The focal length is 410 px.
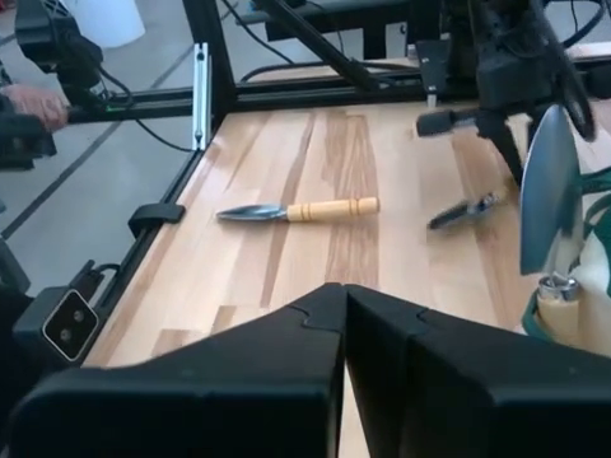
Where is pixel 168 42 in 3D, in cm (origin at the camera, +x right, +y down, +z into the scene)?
(-125.0, -170.1, 376.1)

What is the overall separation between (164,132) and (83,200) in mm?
1605

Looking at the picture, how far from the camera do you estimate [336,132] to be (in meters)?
0.56

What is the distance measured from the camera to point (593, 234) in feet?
0.59

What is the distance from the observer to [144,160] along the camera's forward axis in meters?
2.22

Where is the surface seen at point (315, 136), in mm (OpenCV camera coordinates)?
(13, -124, 559)

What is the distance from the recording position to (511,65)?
1.096 ft

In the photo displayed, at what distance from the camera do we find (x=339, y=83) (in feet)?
2.10

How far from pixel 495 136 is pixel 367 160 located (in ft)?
0.50

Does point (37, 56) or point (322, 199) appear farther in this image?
point (37, 56)

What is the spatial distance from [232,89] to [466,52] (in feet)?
1.10

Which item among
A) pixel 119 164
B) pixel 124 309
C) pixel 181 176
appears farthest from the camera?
pixel 119 164

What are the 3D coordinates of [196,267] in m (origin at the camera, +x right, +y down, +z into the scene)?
(-0.104, 0.037, 0.394)

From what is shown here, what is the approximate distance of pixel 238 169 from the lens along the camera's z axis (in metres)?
0.52

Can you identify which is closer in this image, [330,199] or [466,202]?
[466,202]

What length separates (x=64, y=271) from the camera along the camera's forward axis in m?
1.62

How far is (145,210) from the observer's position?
46.3cm

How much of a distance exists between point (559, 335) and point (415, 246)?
20.1cm

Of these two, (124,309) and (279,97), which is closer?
(124,309)

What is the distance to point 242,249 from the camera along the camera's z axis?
405 millimetres

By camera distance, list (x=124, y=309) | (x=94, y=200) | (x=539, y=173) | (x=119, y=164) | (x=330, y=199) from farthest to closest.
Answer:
(x=119, y=164) → (x=94, y=200) → (x=330, y=199) → (x=124, y=309) → (x=539, y=173)

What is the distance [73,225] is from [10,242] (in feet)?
0.89

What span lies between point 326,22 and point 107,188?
5.225 ft
